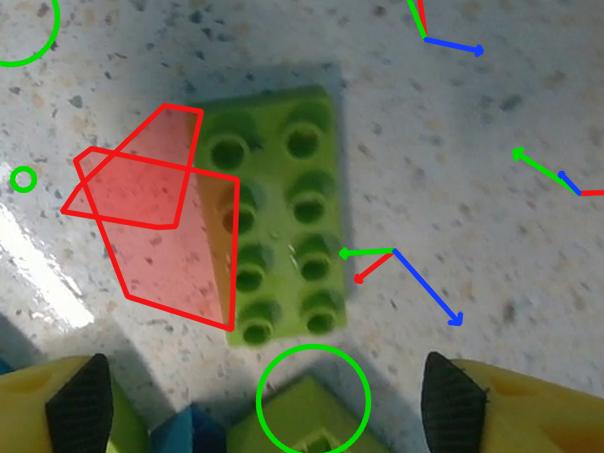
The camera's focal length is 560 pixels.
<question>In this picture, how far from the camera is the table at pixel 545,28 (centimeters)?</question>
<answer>About 12.8 cm.</answer>
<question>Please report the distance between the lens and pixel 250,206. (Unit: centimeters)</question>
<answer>About 12.1 cm.</answer>
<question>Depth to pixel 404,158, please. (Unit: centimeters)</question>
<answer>About 13.8 cm.</answer>
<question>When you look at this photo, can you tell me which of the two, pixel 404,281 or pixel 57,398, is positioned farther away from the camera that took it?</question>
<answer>Pixel 404,281.</answer>
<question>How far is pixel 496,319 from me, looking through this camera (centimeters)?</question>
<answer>About 16.9 cm.</answer>
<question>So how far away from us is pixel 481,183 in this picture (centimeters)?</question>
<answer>About 14.6 cm.</answer>
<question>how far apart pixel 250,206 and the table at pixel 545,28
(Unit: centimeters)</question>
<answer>About 7.9 cm.</answer>
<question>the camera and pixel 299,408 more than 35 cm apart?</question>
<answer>Nope.</answer>
